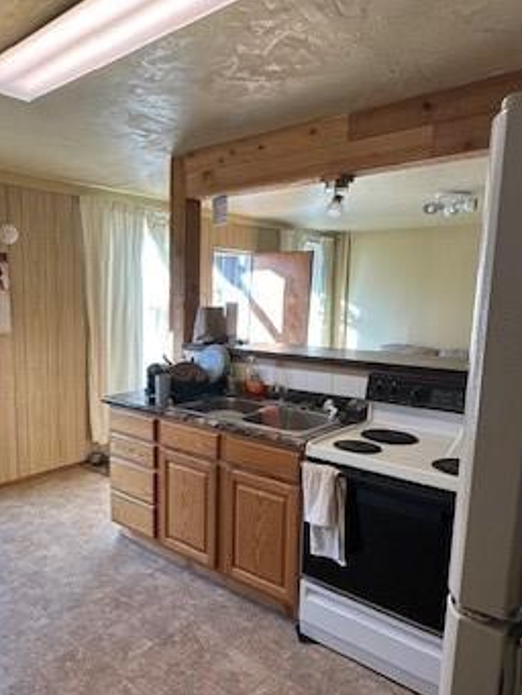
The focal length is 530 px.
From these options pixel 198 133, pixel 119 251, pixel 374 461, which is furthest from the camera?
pixel 119 251

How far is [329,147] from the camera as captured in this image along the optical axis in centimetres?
290

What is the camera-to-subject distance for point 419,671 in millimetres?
2078

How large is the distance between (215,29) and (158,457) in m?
2.05

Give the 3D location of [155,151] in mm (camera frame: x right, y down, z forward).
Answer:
(-705, -1245, 3386)

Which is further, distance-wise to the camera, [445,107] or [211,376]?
[211,376]

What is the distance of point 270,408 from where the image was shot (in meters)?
3.06

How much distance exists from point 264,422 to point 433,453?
1.01 metres

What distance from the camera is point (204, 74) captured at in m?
2.27

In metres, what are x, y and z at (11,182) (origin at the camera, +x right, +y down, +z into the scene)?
(-1.88, -1.22, 3.74)

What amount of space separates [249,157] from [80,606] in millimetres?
2618

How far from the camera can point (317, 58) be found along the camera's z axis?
221cm

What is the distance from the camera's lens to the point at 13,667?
6.48 feet

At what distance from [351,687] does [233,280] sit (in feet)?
15.5

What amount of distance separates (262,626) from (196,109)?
2.53 m

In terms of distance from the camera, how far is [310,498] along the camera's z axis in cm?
224

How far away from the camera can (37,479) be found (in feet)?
13.4

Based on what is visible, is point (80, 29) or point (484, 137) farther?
point (484, 137)

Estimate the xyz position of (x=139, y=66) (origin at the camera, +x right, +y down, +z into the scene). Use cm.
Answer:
(-51, -113, 215)

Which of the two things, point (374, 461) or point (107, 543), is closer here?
point (374, 461)

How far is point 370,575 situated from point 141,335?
3.18 meters

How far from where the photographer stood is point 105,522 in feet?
11.2

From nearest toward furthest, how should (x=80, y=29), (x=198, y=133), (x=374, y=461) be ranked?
(x=80, y=29) < (x=374, y=461) < (x=198, y=133)
